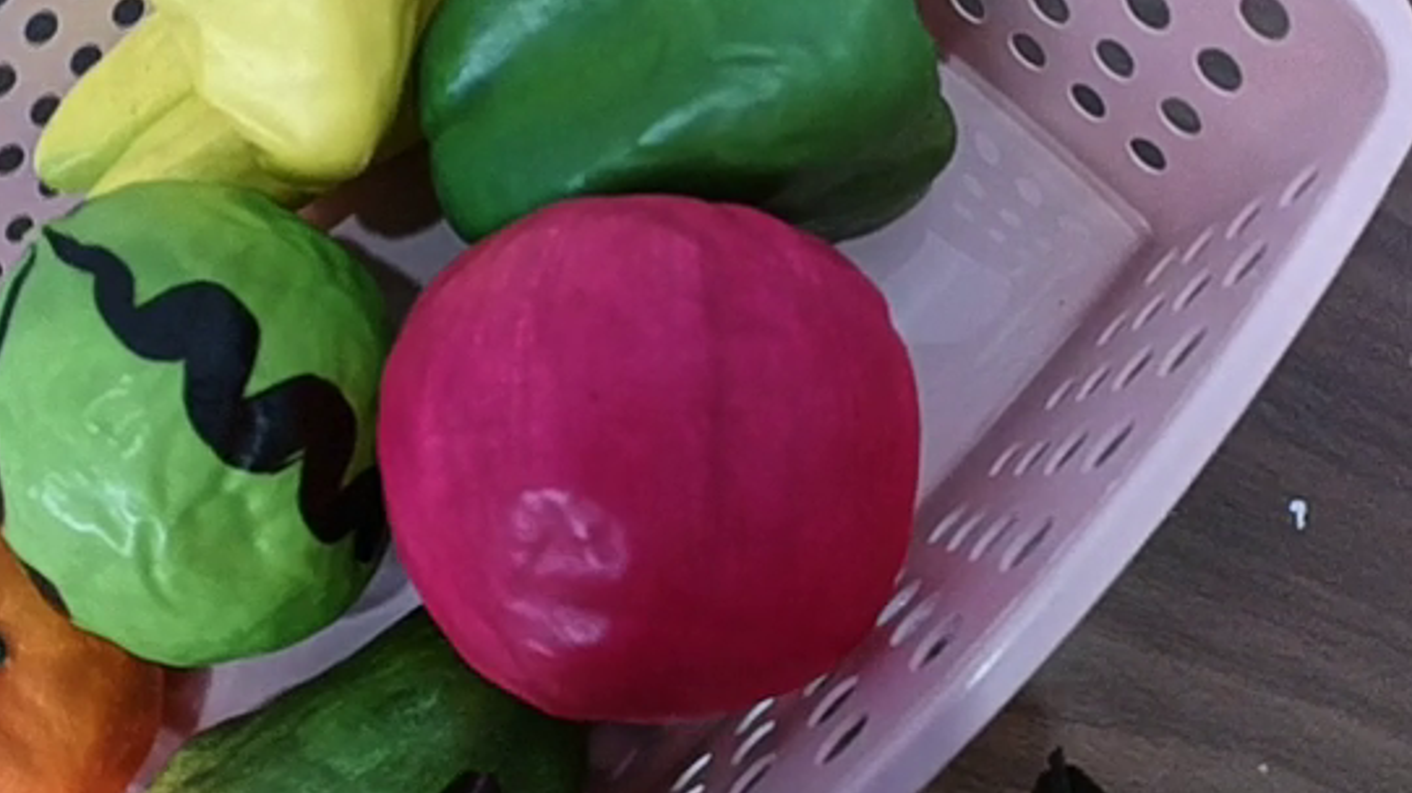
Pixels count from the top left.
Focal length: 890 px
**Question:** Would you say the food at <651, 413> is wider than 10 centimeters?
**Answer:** No.

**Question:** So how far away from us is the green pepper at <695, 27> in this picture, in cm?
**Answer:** 11.3 centimeters.

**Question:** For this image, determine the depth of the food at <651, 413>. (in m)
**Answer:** 0.092 meters.

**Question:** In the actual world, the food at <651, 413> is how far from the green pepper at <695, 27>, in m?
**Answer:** 0.054 meters.

